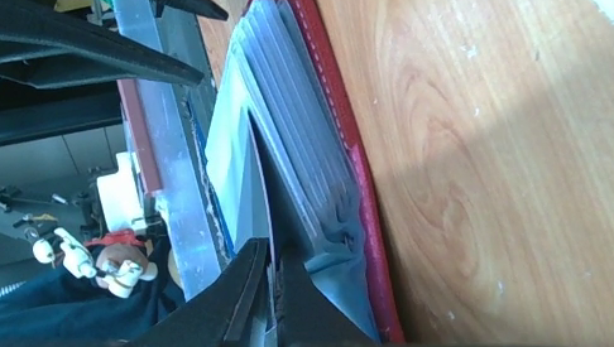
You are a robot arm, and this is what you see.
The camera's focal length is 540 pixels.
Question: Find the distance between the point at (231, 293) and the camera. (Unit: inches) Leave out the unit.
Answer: 4

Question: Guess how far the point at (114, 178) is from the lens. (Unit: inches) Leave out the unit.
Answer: 40

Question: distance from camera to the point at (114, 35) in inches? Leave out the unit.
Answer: 6

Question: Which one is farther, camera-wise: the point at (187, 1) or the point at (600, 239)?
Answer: point at (187, 1)

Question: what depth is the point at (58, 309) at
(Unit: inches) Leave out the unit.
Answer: 44

